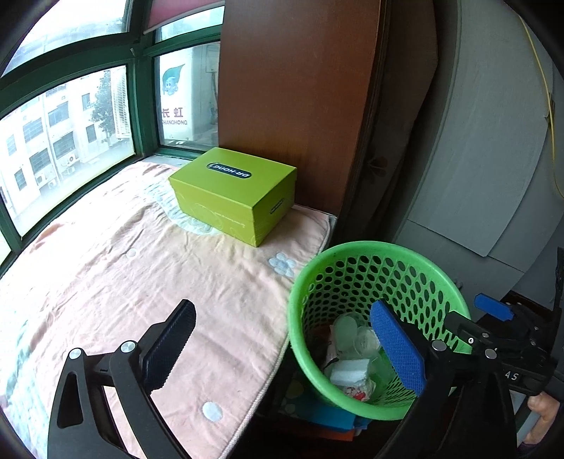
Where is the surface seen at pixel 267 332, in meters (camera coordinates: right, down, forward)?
(-0.018, 0.115, 0.254)

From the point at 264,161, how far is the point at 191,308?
13.56 inches

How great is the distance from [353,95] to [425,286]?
1.110 ft

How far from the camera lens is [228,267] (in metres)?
0.327

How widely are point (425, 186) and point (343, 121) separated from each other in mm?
365

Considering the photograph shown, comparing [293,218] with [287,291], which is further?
[293,218]

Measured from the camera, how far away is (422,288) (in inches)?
12.12

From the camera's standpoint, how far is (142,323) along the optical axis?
242mm

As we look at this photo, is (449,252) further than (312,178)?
Yes

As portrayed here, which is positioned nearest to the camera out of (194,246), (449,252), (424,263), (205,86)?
(424,263)

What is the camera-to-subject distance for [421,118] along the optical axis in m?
0.490

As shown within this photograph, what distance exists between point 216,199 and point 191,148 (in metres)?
0.473

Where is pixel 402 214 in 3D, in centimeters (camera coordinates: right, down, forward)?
(39.1, -8.5, 62.2)

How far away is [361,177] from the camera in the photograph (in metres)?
0.674

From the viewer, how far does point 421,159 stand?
510 millimetres

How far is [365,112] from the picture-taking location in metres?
0.298

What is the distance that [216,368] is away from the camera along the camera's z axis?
214mm
